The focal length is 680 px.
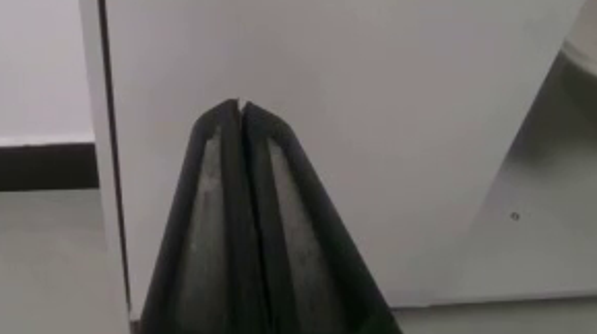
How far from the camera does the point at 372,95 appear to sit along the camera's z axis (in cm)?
38.7

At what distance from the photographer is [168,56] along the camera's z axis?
1.098ft

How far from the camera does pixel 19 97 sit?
0.68m

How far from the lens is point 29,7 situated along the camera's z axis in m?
0.61

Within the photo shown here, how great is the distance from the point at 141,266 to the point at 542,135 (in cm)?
46.3

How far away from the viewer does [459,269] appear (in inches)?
24.25

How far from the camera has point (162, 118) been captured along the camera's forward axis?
36.4 centimetres

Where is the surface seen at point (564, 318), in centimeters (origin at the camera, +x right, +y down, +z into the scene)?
(26.6, 15.4, 74.8)

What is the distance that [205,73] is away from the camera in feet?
1.14

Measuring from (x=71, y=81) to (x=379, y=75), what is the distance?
407mm

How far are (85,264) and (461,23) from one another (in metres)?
0.50

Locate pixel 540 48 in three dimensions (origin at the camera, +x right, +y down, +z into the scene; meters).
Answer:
(0.126, -0.063, 0.386)

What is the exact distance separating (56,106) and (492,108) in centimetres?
46.4

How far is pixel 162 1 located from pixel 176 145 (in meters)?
0.10

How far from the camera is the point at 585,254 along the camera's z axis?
0.65 m

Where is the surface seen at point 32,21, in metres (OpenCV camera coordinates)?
(-0.254, -0.139, 0.618)

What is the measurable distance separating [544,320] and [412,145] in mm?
402

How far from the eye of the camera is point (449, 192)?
46.5 cm
